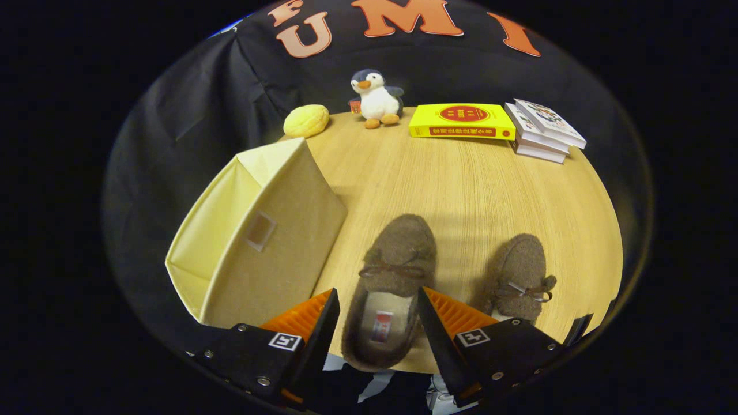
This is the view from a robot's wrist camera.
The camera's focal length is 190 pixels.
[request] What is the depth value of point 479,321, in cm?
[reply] That's 8.1cm.
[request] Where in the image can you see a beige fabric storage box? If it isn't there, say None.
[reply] 277,241
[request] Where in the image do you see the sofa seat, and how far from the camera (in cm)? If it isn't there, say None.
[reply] None
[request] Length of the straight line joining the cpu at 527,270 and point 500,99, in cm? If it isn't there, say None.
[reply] None
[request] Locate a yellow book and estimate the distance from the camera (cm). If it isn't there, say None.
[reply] 462,121, 35.5cm
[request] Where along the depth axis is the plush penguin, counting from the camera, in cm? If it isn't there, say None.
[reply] 44.1cm or so.
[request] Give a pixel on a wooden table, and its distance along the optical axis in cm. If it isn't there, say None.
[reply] 462,185, 31.0cm
